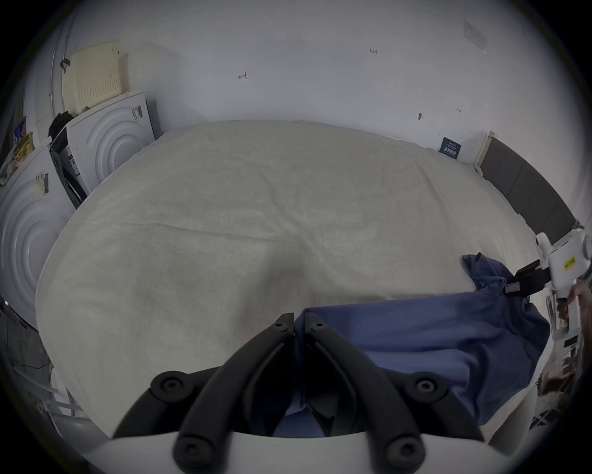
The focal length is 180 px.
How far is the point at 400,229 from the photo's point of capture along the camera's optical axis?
0.866 feet

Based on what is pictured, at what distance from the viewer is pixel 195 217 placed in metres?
0.256

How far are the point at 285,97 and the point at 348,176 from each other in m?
0.697

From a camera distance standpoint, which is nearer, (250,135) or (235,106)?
(250,135)

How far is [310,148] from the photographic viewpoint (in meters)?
0.458

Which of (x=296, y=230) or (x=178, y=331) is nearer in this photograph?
(x=178, y=331)

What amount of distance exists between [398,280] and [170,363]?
0.952ft

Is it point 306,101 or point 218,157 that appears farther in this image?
point 306,101

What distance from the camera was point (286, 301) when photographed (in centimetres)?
18.3

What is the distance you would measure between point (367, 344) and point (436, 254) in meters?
0.206

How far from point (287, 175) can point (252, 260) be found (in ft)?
0.675

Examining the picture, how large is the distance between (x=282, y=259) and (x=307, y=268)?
0.033m

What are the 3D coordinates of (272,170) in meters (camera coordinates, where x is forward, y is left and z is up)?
(0.354, 0.051, 0.142)

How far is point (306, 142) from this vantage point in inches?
19.41

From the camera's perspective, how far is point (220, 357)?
0.454 feet

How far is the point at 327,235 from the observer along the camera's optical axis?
245mm

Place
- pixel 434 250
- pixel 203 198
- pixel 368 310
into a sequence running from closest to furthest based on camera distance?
pixel 368 310 < pixel 434 250 < pixel 203 198

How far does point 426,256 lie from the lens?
0.756ft

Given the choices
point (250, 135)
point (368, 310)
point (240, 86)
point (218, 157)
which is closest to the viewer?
point (368, 310)

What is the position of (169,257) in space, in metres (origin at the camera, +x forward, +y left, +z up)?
(0.205, 0.178, -0.029)

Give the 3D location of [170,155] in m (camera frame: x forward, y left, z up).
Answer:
(0.436, 0.409, 0.269)

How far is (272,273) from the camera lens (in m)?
0.204

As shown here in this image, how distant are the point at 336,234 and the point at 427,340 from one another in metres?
0.185
